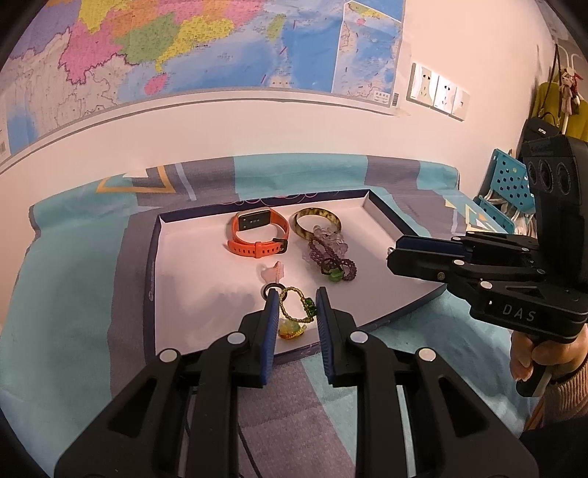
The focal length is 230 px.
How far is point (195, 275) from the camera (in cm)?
20.9
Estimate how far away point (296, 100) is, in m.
0.315
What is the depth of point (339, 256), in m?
0.242
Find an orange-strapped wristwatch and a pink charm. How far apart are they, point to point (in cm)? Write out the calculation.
Orange-strapped wristwatch: at (250, 220), depth: about 26.1 cm
Pink charm: at (272, 274), depth: about 22.0 cm
Difference in the image plane: about 6.5 cm
Depth difference = 26.1 - 22.0 = 4.1 cm
Total distance = sqrt(difference in the image plane^2 + depth difference^2) = sqrt(6.5^2 + 4.1^2) = 7.7 cm
